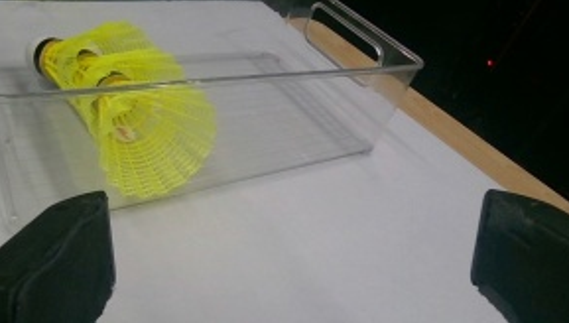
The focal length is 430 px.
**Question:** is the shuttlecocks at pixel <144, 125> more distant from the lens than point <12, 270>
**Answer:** Yes

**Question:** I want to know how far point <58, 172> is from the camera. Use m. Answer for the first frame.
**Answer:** Around 0.192 m

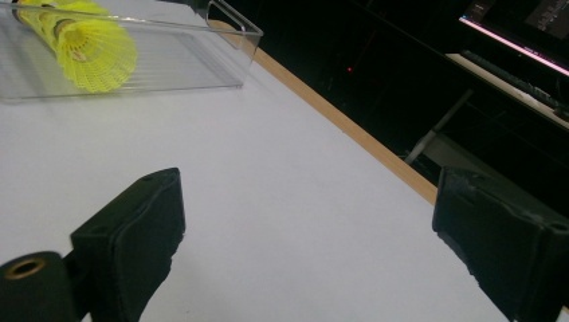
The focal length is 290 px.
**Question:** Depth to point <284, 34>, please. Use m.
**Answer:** Around 1.474 m

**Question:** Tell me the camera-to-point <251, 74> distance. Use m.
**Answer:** Around 0.444 m

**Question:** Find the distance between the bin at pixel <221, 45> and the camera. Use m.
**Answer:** Around 0.325 m

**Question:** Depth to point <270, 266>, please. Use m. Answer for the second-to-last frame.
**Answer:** Around 0.224 m

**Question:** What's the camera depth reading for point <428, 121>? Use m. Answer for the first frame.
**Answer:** Around 0.438 m

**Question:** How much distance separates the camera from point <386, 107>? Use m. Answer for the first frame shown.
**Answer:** Around 0.300 m

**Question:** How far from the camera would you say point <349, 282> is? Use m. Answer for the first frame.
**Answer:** Around 0.233 m

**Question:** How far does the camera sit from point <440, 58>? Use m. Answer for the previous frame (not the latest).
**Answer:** Around 1.414 m

